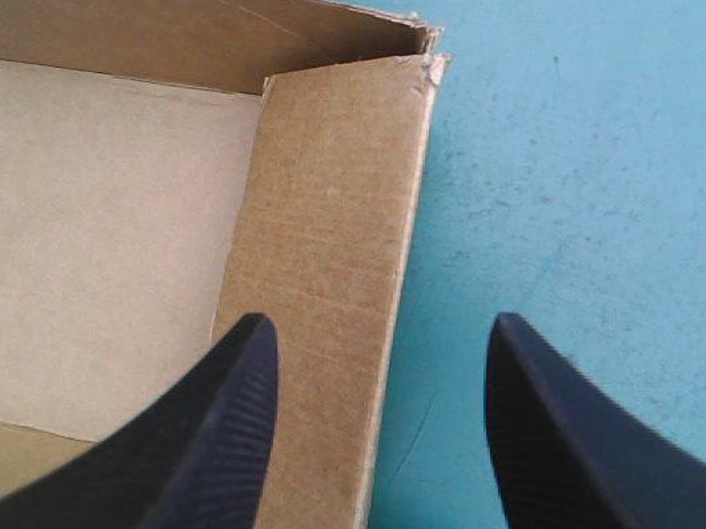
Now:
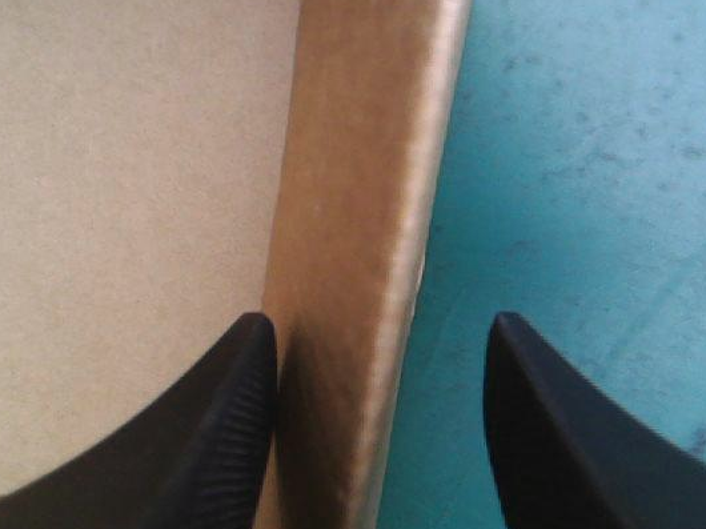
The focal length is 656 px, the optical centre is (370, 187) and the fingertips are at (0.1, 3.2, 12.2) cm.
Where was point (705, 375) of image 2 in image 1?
[564, 323]
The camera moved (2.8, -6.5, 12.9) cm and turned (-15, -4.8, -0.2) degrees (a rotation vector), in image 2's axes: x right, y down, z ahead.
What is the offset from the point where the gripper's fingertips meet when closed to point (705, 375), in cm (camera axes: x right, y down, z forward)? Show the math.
Same point in image 1: (564, 323)
Lens distortion: small
With the camera's turn undone = (564, 323) rotated by (15, 4.8, 0.2) degrees = (621, 151)
Parallax in y = 151 - 375 = -224 px
Pixels from centre = 151 - 187 = -36 px
Depth = (focal length * move down - pixels from centre * move ahead) / parallax = (656 * (-6.5) - (-36) * 12.9) / (-224) = (-4264 - (-464.4)) / (-224) = -3799.6 / (-224) = 17.0 cm
Right of the camera = (x - centre x) * depth / focal length = (705 - 370) * 17.0 / 656 = 8.7 cm
Down from the camera = (y - centre y) * depth / focal length = (375 - 187) * 17.0 / 656 = 4.9 cm
From the fingertips = (right, down, depth) - fingertips = (8.7, 4.9, 17.0) - (0.1, 3.2, 12.2) = (8.6, 1.7, 4.8) cm
Between the fingers? no
